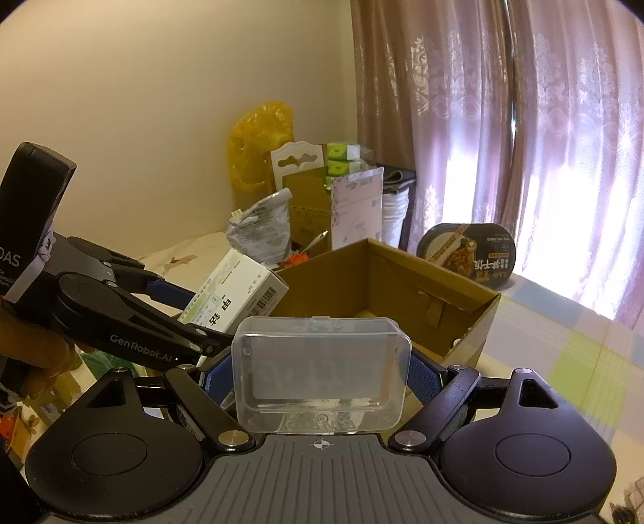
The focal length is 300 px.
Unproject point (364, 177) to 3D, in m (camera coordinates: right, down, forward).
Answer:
(0.189, -0.444, 1.251)

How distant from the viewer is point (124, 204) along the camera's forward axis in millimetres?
1293

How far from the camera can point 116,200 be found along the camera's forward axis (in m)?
1.25

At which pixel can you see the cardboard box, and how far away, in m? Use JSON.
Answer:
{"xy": [382, 274], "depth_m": 0.421}

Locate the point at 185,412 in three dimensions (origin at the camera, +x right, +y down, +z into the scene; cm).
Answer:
(-3.5, 3.5, 6.7)

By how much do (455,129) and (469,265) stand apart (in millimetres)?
1132

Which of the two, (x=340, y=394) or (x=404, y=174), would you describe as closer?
(x=340, y=394)

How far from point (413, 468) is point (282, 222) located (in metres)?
1.14

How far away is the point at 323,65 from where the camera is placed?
1.60m

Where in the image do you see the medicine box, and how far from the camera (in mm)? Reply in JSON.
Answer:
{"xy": [238, 290], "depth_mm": 191}

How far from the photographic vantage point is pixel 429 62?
3.919 feet

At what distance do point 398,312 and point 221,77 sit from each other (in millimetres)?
1574

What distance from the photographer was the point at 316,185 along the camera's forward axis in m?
1.15

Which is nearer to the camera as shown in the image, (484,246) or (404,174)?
(484,246)

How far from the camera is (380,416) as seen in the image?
4.19 inches

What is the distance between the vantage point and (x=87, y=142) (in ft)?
3.35

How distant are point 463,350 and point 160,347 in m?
0.24

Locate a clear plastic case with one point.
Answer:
[322, 362]

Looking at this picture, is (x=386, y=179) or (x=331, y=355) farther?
(x=386, y=179)

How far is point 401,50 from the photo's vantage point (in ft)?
4.21
